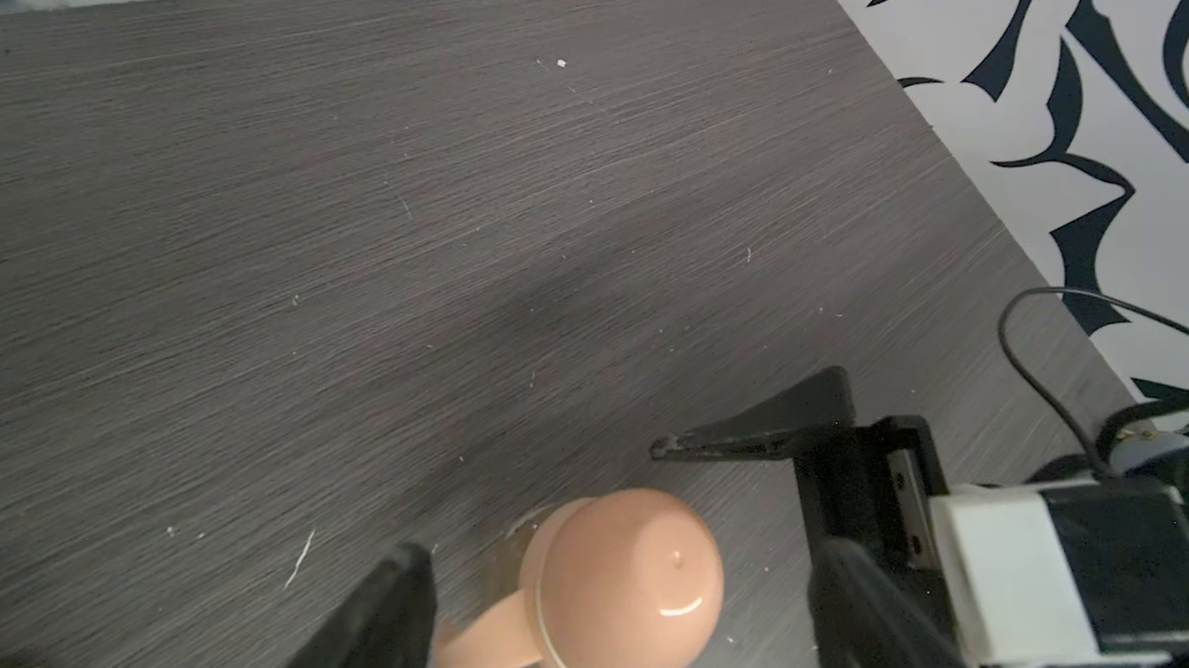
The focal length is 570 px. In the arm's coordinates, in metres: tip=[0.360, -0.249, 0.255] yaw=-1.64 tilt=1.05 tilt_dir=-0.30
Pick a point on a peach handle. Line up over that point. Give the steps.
Peach handle: pixel (486, 637)
Going straight down, the gripper lands at: (441, 604)
Error right in the image ≈ 0.008 m
Error up in the image ≈ -0.011 m
Image right, in the arm's axes = (cos(yaw), sin(yaw)) = (cos(-1.64), sin(-1.64)) = (-0.069, -0.998)
Image up, in the arm's axes = (-sin(yaw), cos(yaw)) = (0.998, -0.069)
Move = error right * image right + error up * image up = 0.008 * (-0.069, -0.998) + (-0.011) * (0.998, -0.069) = (-0.012, -0.007) m
Goal = tip + move = (0.360, -0.249) + (-0.012, -0.007) = (0.348, -0.256) m
Length of the move = sqrt((-0.012)^2 + (-0.007)^2) = 0.014 m
Lined up to begin with (within 0.02 m)? 0.014 < 0.02, so yes
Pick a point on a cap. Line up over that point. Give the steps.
Cap: pixel (625, 590)
Going straight down, the gripper lands at: (441, 604)
Error right in the image ≈ 0.042 m
Error up in the image ≈ 0.002 m
Image right, in the arm's axes = (cos(yaw), sin(yaw)) = (cos(-1.64), sin(-1.64)) = (-0.069, -0.998)
Image up, in the arm's axes = (-sin(yaw), cos(yaw)) = (0.998, -0.069)
Move = error right * image right + error up * image up = 0.042 * (-0.069, -0.998) + 0.002 * (0.998, -0.069) = (-0.001, -0.042) m
Goal = tip + move = (0.360, -0.249) + (-0.001, -0.042) = (0.359, -0.291) m
Length of the move = sqrt((-0.001)^2 + (-0.042)^2) = 0.042 m
Lined up to begin with (within 0.02 m)? 0.042 >= 0.02, so no
